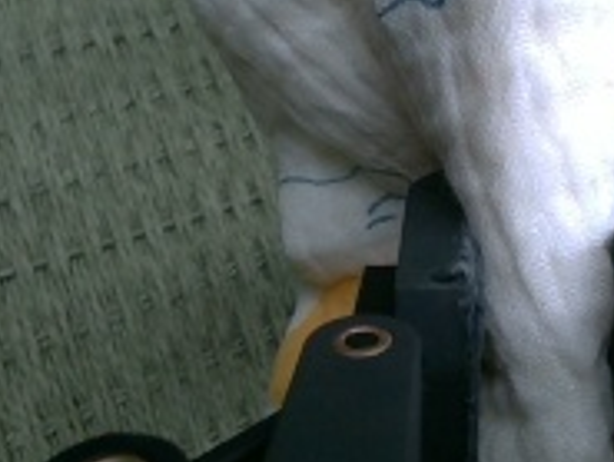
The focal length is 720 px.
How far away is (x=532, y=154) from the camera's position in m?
0.08

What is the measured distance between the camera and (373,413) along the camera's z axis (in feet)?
0.20

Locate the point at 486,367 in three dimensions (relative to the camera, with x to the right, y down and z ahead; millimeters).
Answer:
(23, 18, 92)

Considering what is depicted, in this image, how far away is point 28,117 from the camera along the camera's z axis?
27.5 cm

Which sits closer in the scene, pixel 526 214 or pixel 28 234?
pixel 526 214

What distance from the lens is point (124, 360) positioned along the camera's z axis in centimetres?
26.0

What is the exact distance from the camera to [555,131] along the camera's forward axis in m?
0.08

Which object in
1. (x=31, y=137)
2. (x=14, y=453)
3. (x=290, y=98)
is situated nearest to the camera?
(x=290, y=98)

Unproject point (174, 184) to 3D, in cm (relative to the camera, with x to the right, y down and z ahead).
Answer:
(-4.6, -1.7, 27.6)

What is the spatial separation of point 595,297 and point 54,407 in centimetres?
20.9

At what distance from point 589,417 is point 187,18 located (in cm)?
24.6

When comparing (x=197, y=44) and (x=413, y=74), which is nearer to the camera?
(x=413, y=74)

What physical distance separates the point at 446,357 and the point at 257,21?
52 millimetres

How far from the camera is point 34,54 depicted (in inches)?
11.08

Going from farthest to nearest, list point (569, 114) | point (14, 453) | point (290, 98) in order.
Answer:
point (14, 453) > point (290, 98) > point (569, 114)

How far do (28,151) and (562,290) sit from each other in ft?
0.75

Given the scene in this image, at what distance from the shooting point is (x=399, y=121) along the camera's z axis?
99 millimetres

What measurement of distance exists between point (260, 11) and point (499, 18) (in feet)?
0.11

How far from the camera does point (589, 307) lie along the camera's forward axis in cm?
8.4

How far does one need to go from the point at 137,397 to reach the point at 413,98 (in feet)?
0.63

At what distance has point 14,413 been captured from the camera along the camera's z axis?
25.2cm

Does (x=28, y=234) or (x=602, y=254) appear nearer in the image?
(x=602, y=254)

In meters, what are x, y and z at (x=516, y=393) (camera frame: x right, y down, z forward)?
(0.026, 0.021, 0.088)
